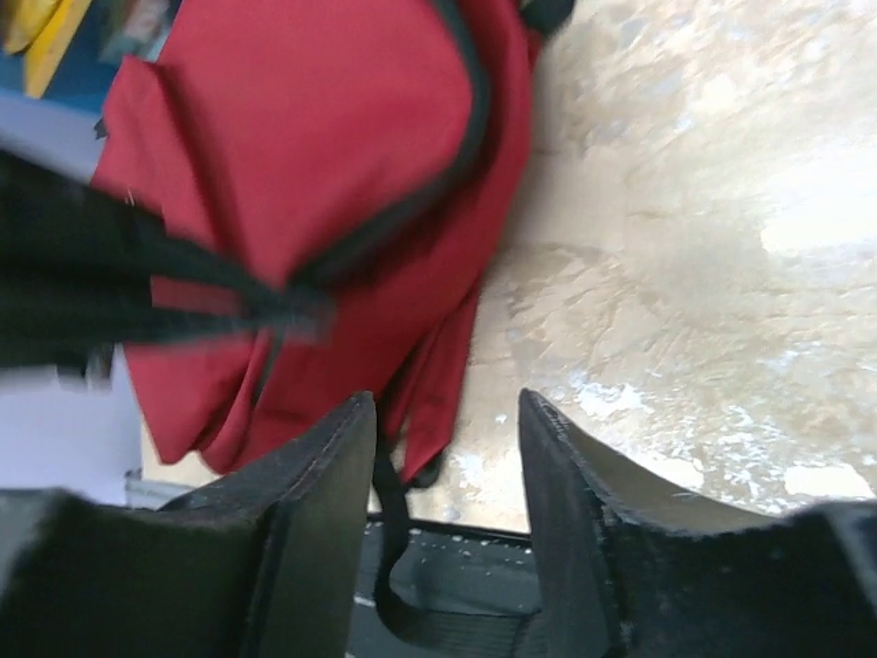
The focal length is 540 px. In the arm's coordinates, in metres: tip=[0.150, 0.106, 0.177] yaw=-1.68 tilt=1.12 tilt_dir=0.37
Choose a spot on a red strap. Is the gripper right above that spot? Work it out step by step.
Red strap: at (436, 383)
Going straight down, the gripper lands at: (673, 385)
Error right in the picture ≈ -0.155 m
Error up in the picture ≈ -0.003 m
Picture right, in the arm's axes = (cos(yaw), sin(yaw)) = (cos(-1.68), sin(-1.68)) = (-0.109, -0.994)
Picture up, in the arm's axes = (-sin(yaw), cos(yaw)) = (0.994, -0.109)
Move = error right × picture right + error up × picture up = -0.155 × (-0.109, -0.994) + (-0.003) × (0.994, -0.109) = (0.014, 0.154) m
Target = tip + move = (0.150, 0.106) + (0.014, 0.154) = (0.164, 0.260) m
Length of the move = √(0.014² + 0.154²) = 0.155 m
Lined up (within 0.02 m)? 0.155 ≥ 0.02, so no
